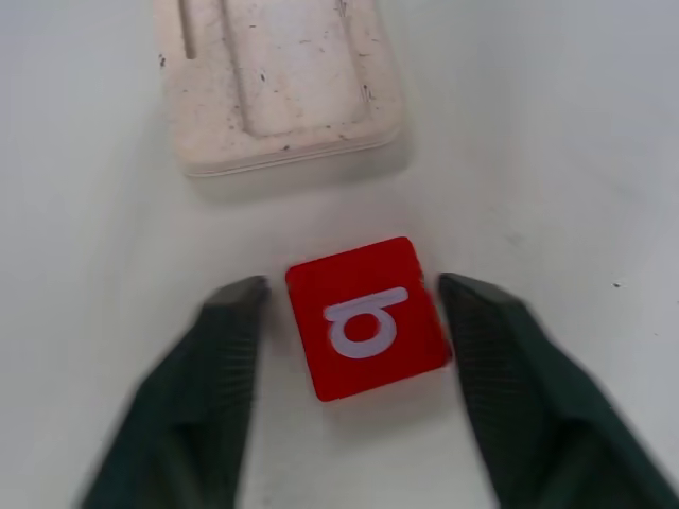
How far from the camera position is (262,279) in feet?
0.339

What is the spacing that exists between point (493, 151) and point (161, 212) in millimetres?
91

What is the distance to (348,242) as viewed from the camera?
4.30 inches

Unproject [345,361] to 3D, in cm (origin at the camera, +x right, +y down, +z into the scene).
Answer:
(0.3, 2.3, 9.2)

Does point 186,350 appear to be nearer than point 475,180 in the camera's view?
Yes

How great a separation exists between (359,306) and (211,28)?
0.261 feet

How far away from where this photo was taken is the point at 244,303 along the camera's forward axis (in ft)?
0.287

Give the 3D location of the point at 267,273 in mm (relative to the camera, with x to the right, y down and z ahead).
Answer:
(-17, 5, 107)

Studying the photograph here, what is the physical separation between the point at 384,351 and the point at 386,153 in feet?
0.173

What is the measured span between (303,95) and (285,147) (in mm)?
16

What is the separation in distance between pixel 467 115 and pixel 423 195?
0.088 feet

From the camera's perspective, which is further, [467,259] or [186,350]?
[467,259]

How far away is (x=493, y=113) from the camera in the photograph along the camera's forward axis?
117mm

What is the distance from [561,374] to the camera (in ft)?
0.211

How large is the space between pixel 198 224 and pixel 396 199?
5.2cm

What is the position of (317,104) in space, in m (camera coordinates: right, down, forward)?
(-0.004, -0.038, 0.106)

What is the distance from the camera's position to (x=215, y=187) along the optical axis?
108 mm

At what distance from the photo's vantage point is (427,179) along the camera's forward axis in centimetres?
11.3

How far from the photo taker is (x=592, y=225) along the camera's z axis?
0.114 m

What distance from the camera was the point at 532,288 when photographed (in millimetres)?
110

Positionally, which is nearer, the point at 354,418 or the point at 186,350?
the point at 186,350
